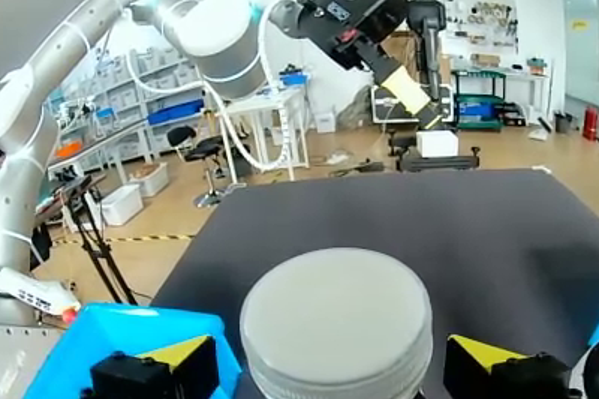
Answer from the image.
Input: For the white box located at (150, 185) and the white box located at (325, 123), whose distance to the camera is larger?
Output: For the white box located at (150, 185) versus the white box located at (325, 123), the deeper object is the white box located at (325, 123).
